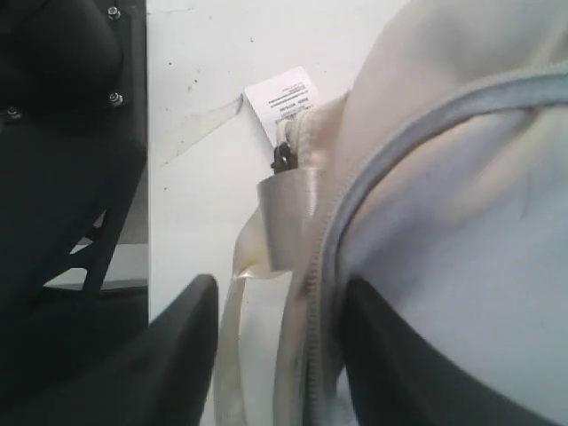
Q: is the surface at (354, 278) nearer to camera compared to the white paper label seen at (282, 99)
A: Yes
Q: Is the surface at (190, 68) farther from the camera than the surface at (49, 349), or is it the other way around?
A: The surface at (49, 349)
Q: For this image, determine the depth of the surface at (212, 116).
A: Roughly 31.6 centimeters
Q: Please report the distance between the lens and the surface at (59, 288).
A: Roughly 43.4 centimeters
